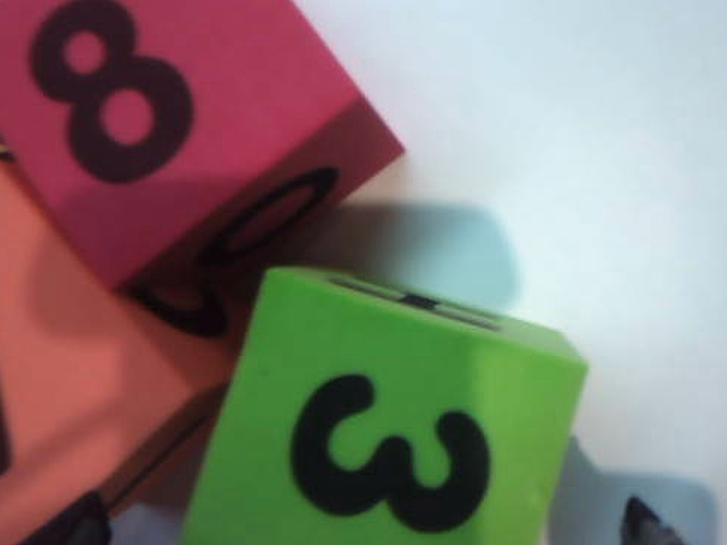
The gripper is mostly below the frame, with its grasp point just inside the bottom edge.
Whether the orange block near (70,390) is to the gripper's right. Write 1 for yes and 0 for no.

0

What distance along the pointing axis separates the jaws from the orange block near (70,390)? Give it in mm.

16mm

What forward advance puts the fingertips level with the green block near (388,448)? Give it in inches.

0.3in

